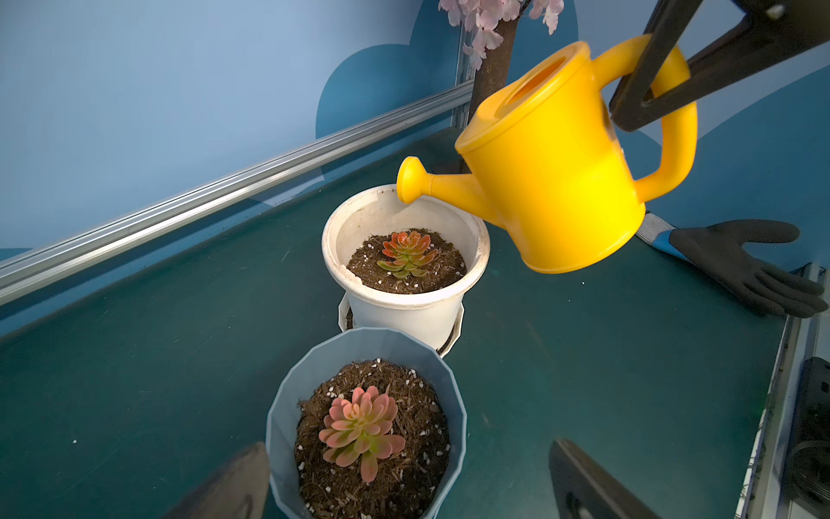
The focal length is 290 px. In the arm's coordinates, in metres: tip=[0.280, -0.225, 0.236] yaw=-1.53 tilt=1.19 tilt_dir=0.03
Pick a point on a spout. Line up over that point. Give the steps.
Spout: pixel (412, 179)
Where the gripper would land: (407, 498)
Offset right in the picture ≈ 0.004 m
Offset up in the picture ≈ 0.214 m
Picture right, in the arm's axes = (cos(yaw), sin(yaw)) = (cos(-1.53), sin(-1.53)) = (0.041, -0.999)
Picture up, in the arm's axes = (-sin(yaw), cos(yaw)) = (0.999, 0.041)
Move = offset right · picture right + offset up · picture up = 0.004 · (0.041, -0.999) + 0.214 · (0.999, 0.041) = (0.214, 0.005) m
New position = tip + move = (0.280, -0.225) + (0.214, 0.005) = (0.494, -0.220) m
Length of the move = √(0.214² + 0.005²) = 0.214 m
Lined up before the move (within 0.02 m)? 0.214 ≥ 0.02, so no
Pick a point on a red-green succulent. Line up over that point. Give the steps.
Red-green succulent: pixel (406, 253)
Where the gripper would land: (407, 498)
Offset right in the picture ≈ -0.002 m
Offset up in the picture ≈ 0.196 m
Picture right, in the arm's axes = (cos(yaw), sin(yaw)) = (cos(-1.53), sin(-1.53)) = (0.041, -0.999)
Picture up, in the arm's axes = (-sin(yaw), cos(yaw)) = (0.999, 0.041)
Move = offset right · picture right + offset up · picture up = -0.002 · (0.041, -0.999) + 0.196 · (0.999, 0.041) = (0.196, 0.010) m
New position = tip + move = (0.280, -0.225) + (0.196, 0.010) = (0.476, -0.215) m
Length of the move = √(0.196² + 0.010²) = 0.196 m
Lined up before the move (within 0.02 m)? 0.196 ≥ 0.02, so no
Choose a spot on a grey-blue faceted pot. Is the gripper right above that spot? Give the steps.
Grey-blue faceted pot: pixel (286, 404)
Where the gripper would land: (407, 498)
Offset right in the picture ≈ -0.090 m
Offset up in the picture ≈ 0.052 m
Picture right, in the arm's axes = (cos(yaw), sin(yaw)) = (cos(-1.53), sin(-1.53)) = (0.041, -0.999)
Picture up, in the arm's axes = (-sin(yaw), cos(yaw)) = (0.999, 0.041)
Move = offset right · picture right + offset up · picture up = -0.090 · (0.041, -0.999) + 0.052 · (0.999, 0.041) = (0.048, 0.092) m
New position = tip + move = (0.280, -0.225) + (0.048, 0.092) = (0.328, -0.133) m
Length of the move = √(0.048² + 0.092²) = 0.104 m
Lined up (within 0.02 m)? 0.104 ≥ 0.02, so no
